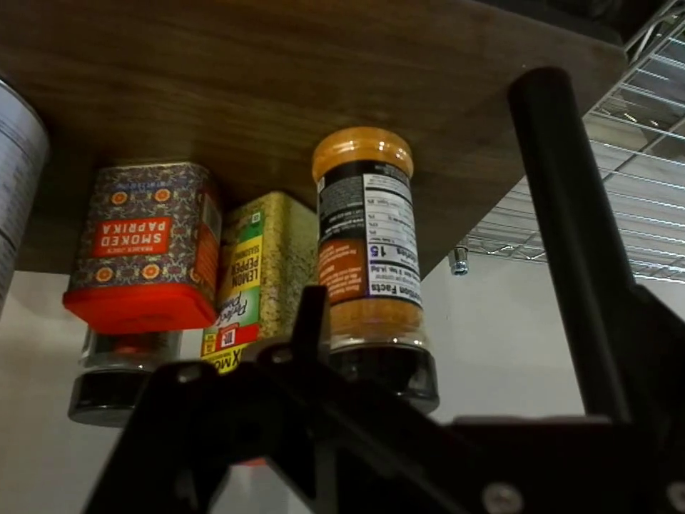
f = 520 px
viewer distance to the surface at (231,258): 12 in
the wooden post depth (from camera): wooden post not visible
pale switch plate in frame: no
